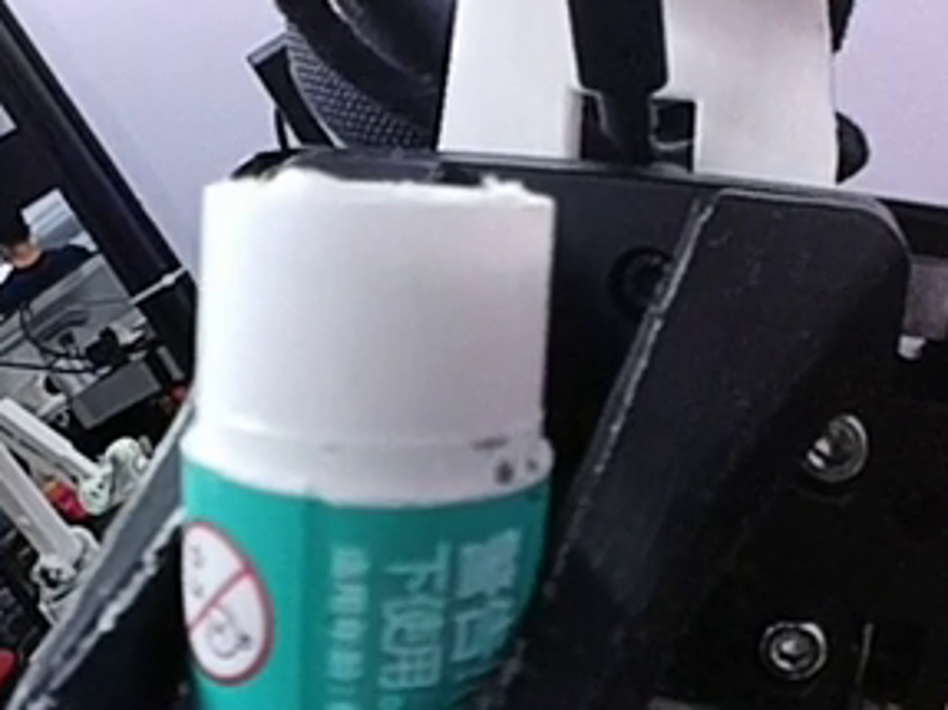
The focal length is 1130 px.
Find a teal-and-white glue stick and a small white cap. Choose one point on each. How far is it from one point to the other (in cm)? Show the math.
Teal-and-white glue stick: at (364, 444), depth ≈ 6.3 cm
Small white cap: at (371, 312), depth ≈ 6.1 cm
Offset across the image ≈ 0.7 cm
Depth offset = 6.3 − 6.1 = 0.2 cm
Distance = √(offset across the image² + depth offset²) = √(0.7² + 0.2²) = 0.7 cm
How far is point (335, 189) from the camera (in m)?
0.061
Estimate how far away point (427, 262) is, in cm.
6.1
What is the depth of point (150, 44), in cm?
64.8
